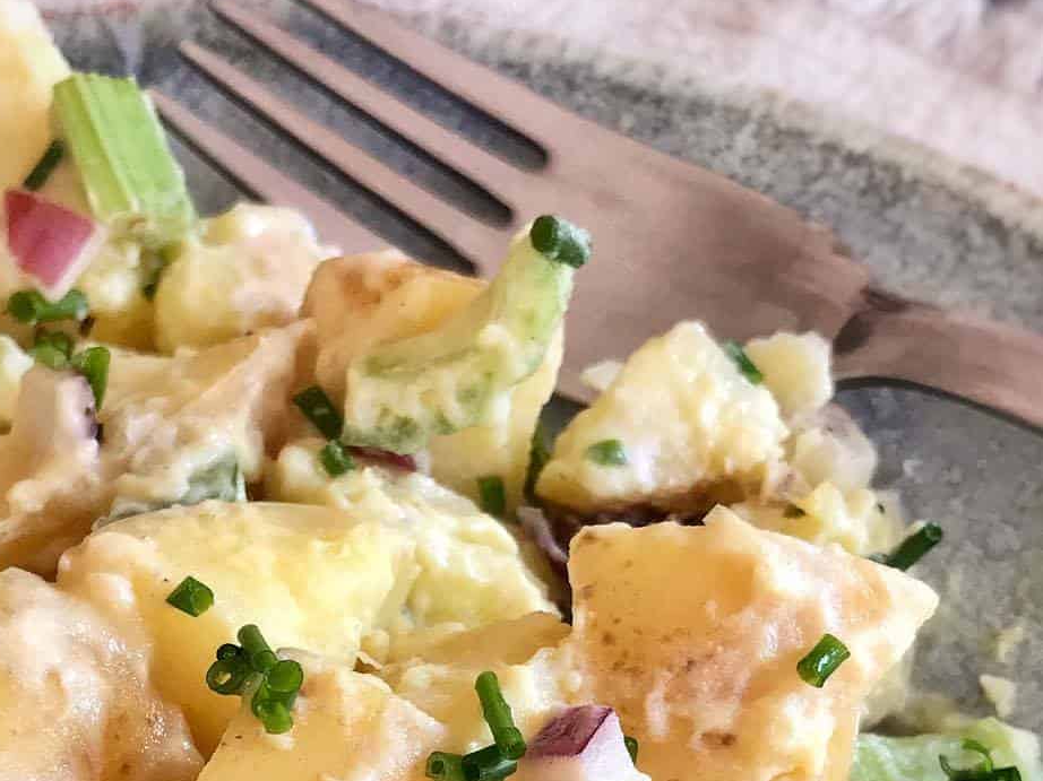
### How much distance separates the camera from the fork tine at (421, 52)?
About 28.1 cm.

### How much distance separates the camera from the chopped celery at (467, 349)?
About 23.0 cm.

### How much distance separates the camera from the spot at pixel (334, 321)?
About 24.2 cm.

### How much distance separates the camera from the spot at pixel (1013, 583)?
About 25.2 cm.

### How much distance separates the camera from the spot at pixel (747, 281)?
About 26.6 cm.

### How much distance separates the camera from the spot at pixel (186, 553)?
About 21.8 cm.

